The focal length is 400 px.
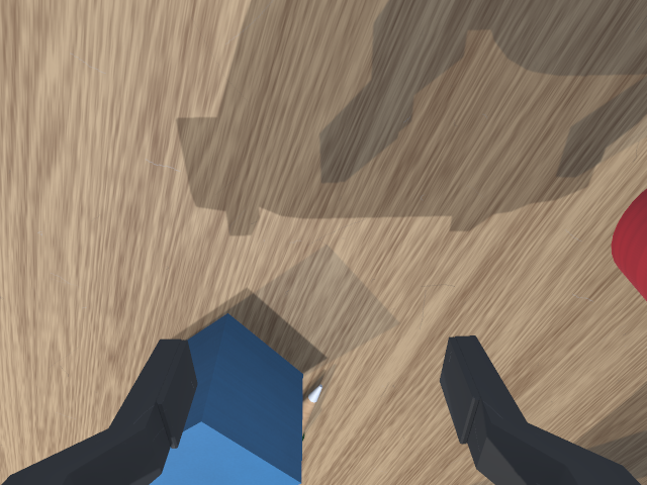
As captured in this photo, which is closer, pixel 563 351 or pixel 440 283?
pixel 440 283

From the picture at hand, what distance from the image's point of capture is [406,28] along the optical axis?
113mm

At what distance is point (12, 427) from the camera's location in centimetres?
20.6

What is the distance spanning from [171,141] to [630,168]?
0.156 metres

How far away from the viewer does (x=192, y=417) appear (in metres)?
0.131

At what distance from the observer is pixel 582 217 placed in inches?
5.87

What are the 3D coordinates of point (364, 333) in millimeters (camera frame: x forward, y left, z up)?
(178, -18, -41)

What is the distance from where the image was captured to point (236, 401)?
0.472 feet

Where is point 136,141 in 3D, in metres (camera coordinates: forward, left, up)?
(0.128, 0.060, 0.032)

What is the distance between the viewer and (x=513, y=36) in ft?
0.379

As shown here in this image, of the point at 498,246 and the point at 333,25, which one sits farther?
the point at 498,246

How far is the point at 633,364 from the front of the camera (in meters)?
0.195

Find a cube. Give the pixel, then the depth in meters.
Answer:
(239, 413), 0.142 meters

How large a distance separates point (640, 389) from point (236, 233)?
0.218 m

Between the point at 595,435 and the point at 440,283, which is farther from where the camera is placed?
the point at 595,435

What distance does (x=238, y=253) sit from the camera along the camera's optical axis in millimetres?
152

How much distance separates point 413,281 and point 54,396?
0.180 meters

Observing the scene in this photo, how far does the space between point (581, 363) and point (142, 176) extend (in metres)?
0.210
